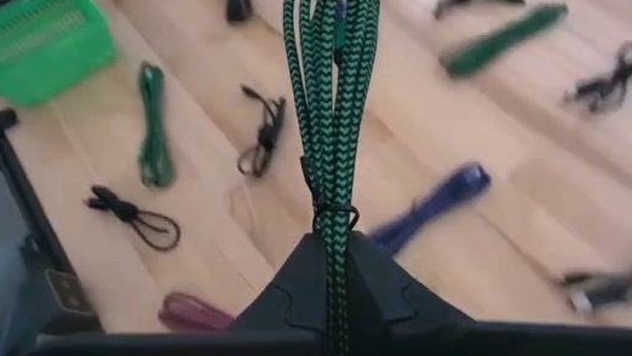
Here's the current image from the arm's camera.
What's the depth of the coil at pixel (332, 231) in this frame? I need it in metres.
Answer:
It's 0.100 metres away.
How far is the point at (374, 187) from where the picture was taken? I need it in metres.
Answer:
The depth is 0.391 metres.
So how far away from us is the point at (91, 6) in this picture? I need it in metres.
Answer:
Estimated at 0.436 metres.
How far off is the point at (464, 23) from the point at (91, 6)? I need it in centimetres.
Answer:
About 44.0 centimetres, straight-line.
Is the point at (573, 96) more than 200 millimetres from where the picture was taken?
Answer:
Yes
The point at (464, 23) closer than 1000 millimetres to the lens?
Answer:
Yes
